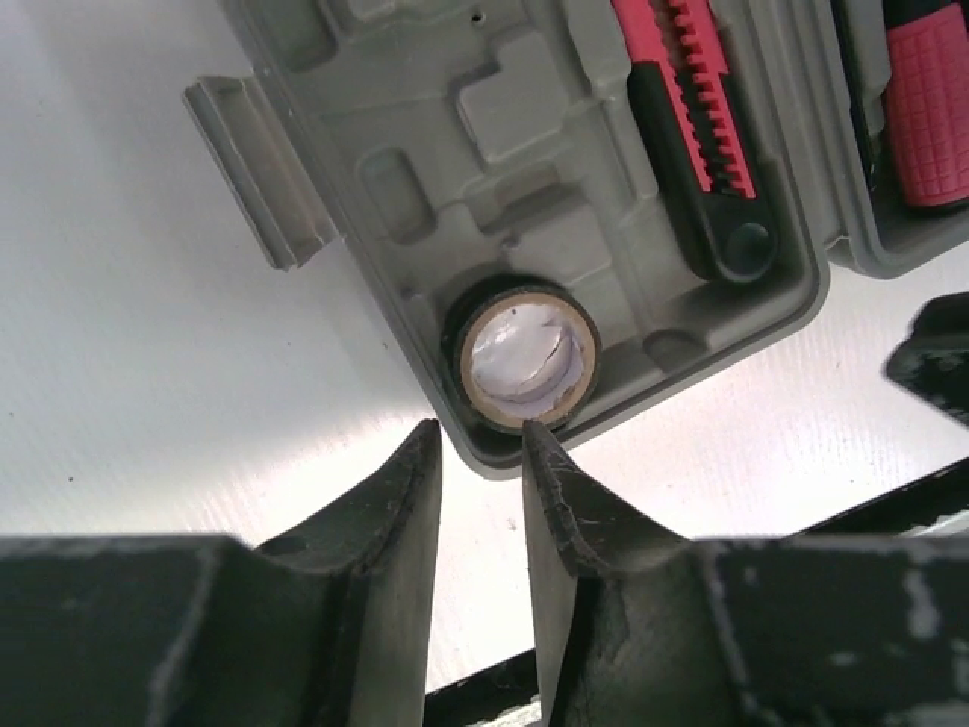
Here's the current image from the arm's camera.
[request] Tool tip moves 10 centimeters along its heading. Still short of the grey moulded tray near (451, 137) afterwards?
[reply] No.
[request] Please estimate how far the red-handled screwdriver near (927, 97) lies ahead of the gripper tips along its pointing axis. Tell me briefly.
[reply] 8.2 centimeters ahead.
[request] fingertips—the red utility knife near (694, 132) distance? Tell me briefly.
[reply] Around 10.2 centimeters to the red utility knife near (694, 132).
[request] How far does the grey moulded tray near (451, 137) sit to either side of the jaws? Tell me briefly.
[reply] Estimate: 0.7 centimeters to the left.
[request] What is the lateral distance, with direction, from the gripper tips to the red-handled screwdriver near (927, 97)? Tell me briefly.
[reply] About 12.7 centimeters to the right, I think.
